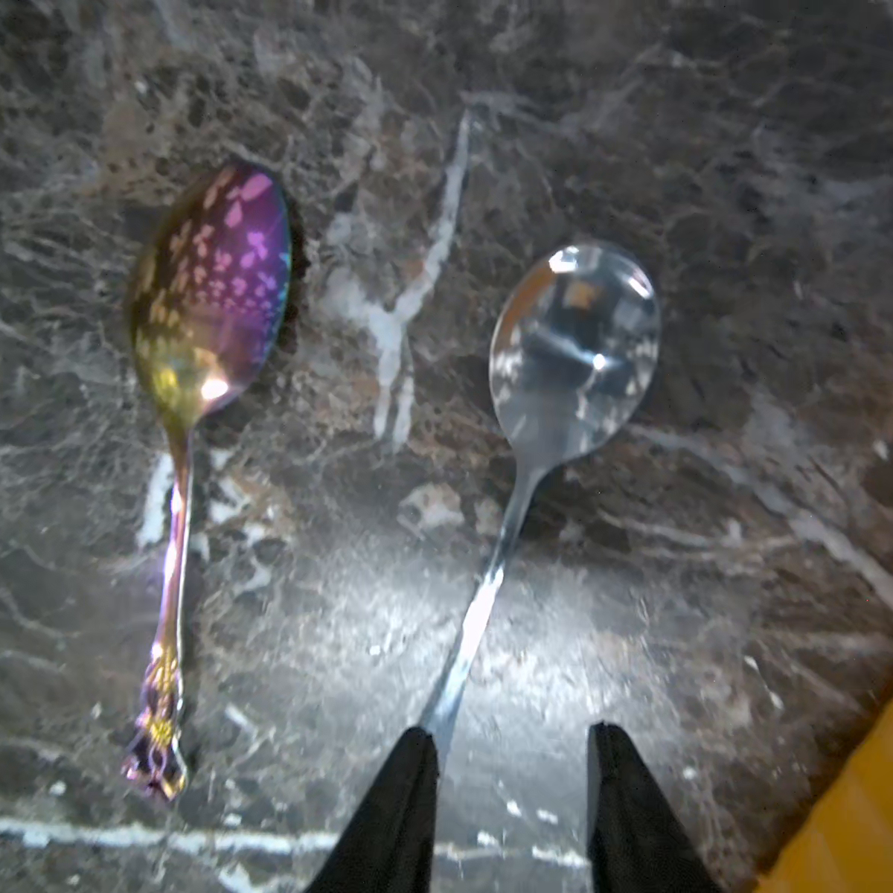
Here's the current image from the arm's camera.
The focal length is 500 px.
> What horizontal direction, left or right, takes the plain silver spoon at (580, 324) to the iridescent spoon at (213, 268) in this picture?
Left
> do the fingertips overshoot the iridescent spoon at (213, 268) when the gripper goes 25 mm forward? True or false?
False
